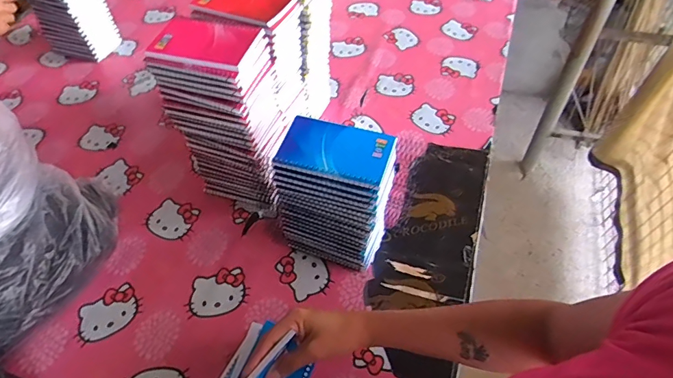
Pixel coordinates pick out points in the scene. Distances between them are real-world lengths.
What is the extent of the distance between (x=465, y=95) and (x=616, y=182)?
4.441 feet

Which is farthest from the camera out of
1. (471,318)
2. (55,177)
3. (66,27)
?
(66,27)

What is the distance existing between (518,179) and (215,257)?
177.2 centimetres

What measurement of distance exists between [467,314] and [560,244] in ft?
5.17

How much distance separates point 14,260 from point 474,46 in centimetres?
100.1

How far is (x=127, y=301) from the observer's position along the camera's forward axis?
2.175ft

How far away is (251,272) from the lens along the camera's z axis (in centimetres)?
69.0

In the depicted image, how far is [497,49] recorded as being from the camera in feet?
3.51

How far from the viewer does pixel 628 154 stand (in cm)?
187.6

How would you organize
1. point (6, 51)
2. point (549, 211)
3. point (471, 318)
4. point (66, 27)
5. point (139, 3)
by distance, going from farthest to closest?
1. point (549, 211)
2. point (139, 3)
3. point (6, 51)
4. point (66, 27)
5. point (471, 318)

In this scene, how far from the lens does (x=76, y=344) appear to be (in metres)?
0.63

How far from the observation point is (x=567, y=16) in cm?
218.2

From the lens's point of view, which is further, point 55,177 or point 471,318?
point 55,177

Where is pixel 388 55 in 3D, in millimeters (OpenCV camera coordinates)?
(123, -318, 1042)

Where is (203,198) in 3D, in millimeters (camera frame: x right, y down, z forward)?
(-237, 16, 779)

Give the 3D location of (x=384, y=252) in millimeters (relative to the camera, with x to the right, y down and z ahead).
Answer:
(77, 102, 706)

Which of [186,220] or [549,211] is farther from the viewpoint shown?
[549,211]

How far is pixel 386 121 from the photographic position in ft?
2.96

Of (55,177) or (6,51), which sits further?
(6,51)

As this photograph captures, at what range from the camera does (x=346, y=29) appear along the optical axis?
1.12 meters

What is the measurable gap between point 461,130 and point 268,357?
1.976ft

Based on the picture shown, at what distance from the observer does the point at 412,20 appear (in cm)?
114.1

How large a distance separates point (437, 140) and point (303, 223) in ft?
1.23
